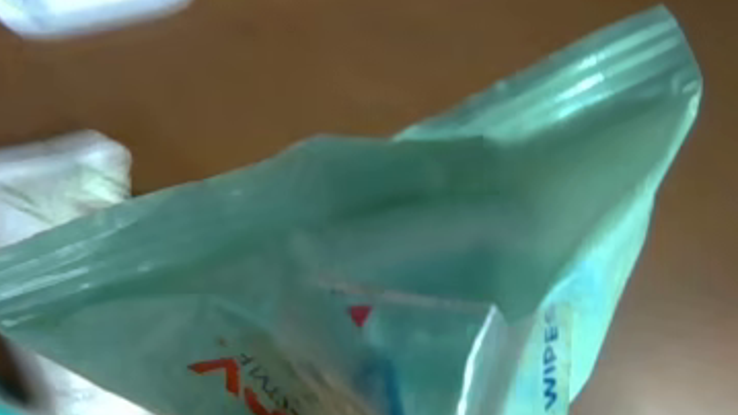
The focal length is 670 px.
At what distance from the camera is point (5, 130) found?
1.166 ft

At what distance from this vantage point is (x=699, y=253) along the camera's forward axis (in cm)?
41.7

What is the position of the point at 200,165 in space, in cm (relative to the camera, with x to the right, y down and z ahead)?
(-8.7, -2.1, 36.9)

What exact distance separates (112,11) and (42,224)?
11.9 centimetres

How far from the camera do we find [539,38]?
16.41 inches

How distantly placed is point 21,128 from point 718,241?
1.354 ft

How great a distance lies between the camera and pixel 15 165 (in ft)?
1.10

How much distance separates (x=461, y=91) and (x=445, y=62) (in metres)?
0.02

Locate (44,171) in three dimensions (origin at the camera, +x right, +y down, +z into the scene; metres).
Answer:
(-0.149, -0.016, 0.332)

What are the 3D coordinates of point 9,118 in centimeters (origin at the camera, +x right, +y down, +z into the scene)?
(-17.5, -4.3, 35.7)

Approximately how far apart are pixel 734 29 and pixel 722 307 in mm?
193

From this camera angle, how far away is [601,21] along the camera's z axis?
0.43 metres

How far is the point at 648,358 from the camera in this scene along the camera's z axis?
0.40 m

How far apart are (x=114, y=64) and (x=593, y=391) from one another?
12.82 inches

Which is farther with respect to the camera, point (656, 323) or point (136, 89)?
point (656, 323)

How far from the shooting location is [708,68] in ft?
1.44

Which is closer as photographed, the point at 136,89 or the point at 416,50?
the point at 136,89

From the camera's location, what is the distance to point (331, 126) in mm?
385

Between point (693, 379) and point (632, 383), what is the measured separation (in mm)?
46

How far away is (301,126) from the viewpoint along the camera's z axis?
382 mm
